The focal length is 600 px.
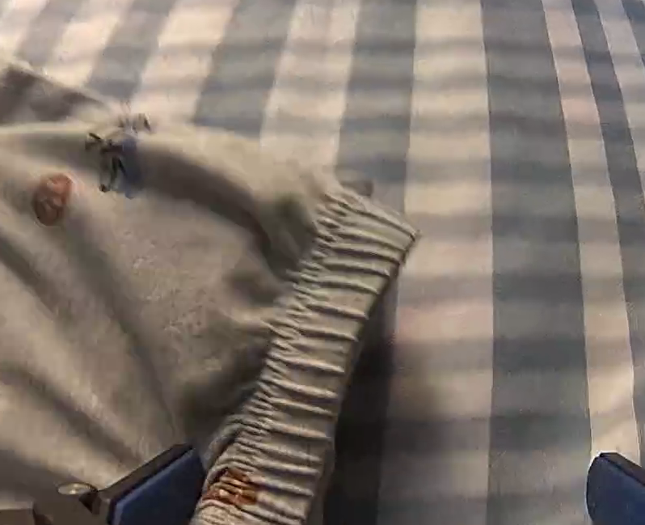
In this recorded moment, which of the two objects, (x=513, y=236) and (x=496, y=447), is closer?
(x=496, y=447)

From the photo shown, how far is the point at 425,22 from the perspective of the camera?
273 mm

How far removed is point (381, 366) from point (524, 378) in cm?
4.6

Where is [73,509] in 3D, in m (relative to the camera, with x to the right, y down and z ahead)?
(-0.040, 0.037, 0.082)

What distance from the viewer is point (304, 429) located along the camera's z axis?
0.146 m

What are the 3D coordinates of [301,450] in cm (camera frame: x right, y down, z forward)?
(-0.6, 4.6, 14.4)

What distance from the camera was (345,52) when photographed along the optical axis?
265 millimetres

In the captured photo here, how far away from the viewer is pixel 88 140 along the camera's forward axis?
0.605 ft

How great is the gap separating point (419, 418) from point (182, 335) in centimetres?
7.5

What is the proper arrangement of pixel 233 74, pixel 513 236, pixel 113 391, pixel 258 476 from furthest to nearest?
1. pixel 233 74
2. pixel 513 236
3. pixel 113 391
4. pixel 258 476

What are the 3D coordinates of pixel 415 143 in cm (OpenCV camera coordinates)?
(3.6, -4.7, 23.4)

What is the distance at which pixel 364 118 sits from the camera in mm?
243

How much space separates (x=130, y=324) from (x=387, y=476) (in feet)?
0.286

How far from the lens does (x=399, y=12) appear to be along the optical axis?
0.278m

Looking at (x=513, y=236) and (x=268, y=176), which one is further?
(x=513, y=236)

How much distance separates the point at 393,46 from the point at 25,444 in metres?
0.222

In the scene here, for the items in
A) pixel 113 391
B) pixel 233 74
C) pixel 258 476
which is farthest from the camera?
pixel 233 74

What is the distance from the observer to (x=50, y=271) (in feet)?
0.574

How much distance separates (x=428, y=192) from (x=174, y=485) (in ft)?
0.474

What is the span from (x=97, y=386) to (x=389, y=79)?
0.174 metres

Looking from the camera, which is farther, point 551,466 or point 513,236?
point 513,236

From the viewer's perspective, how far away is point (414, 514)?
6.43 inches

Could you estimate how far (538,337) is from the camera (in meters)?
0.188
